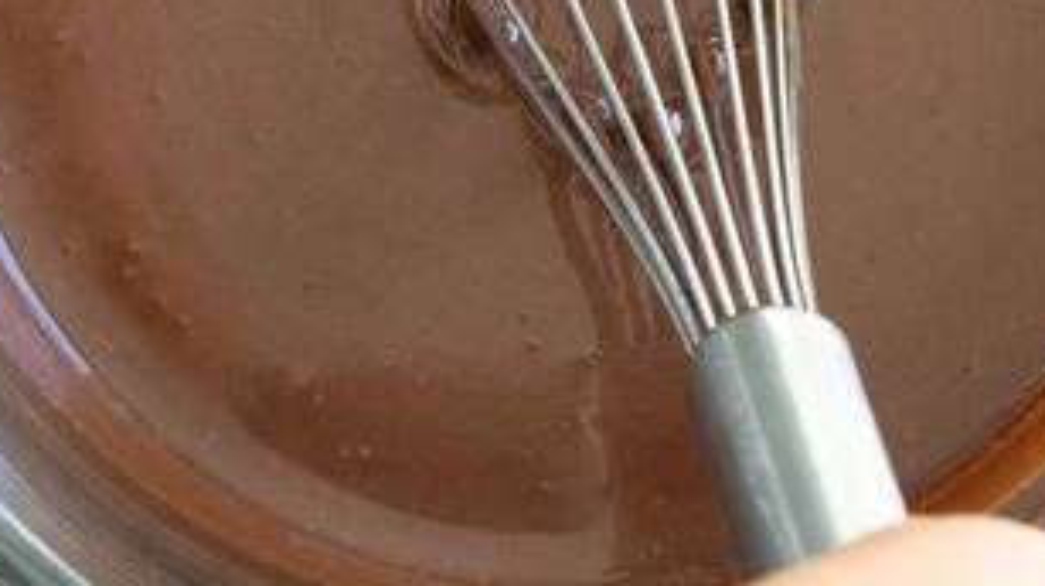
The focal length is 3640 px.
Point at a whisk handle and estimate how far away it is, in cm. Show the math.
Pixel: (791, 437)
Endpoints: (753, 311), (822, 550)
Size in the image = √((822 − 753)² + (550 − 311)²) = 249 px
True size ≈ 2.5 cm
Distance from the camera = focal length × true size / size in the image = 3640 × 2.5 / 249 = 36.5 cm
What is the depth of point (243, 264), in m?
0.431
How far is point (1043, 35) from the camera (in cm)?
43.6
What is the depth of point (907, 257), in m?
0.432
